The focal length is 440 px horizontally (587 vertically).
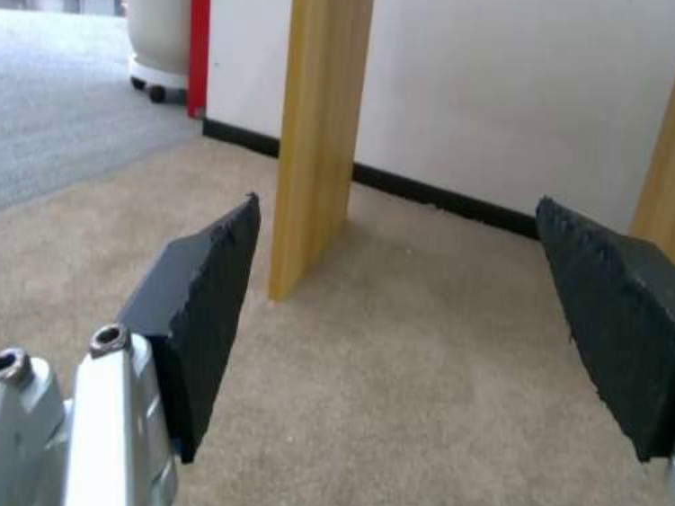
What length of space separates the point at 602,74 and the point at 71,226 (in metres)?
1.315

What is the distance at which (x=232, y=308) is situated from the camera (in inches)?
4.47

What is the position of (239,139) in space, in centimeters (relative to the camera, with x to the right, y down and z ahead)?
(-33.0, -29.0, 148.9)

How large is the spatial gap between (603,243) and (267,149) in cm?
142.1

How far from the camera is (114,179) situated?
110.6cm

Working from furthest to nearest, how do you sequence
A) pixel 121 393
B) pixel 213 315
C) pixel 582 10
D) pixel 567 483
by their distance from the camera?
pixel 582 10 > pixel 567 483 > pixel 213 315 > pixel 121 393

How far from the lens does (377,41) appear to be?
1.290m

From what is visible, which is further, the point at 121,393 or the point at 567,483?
the point at 567,483

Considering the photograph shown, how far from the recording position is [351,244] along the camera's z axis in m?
1.047

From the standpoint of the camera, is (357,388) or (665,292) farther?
(357,388)

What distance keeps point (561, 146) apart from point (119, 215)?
45.25 inches

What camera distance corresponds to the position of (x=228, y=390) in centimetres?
61.4

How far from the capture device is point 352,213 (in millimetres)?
1202

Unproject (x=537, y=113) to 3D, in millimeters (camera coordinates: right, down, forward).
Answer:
(572, -301, 1208)

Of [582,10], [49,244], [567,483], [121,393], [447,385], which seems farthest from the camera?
[582,10]

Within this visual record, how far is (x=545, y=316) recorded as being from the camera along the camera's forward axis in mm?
920

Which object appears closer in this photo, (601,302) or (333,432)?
(601,302)

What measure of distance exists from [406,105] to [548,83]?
15.98 inches

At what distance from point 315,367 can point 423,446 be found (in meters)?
0.187

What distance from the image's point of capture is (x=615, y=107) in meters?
1.145

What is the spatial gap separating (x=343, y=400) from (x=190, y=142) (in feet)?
3.398

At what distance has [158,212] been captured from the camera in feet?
3.295

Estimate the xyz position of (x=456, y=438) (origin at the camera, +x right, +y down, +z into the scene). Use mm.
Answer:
(167, 194, 614)
